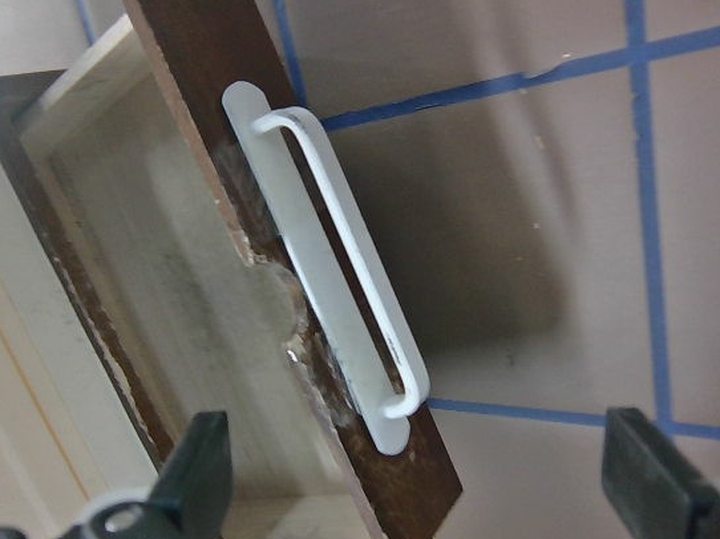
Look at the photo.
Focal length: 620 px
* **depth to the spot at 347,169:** 47 cm.
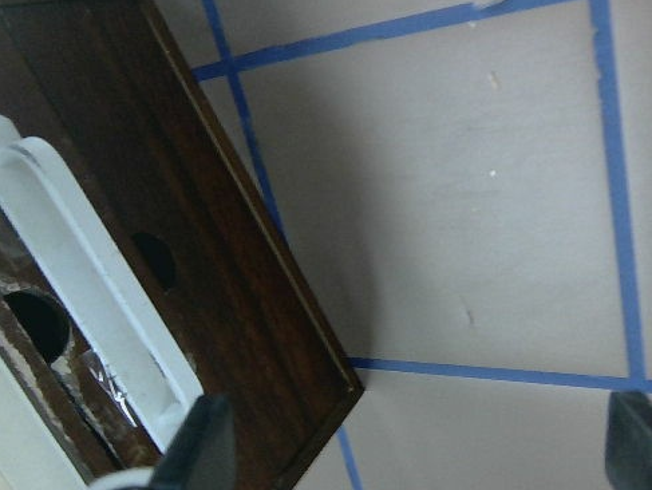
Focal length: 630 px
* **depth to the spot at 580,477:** 43 cm.
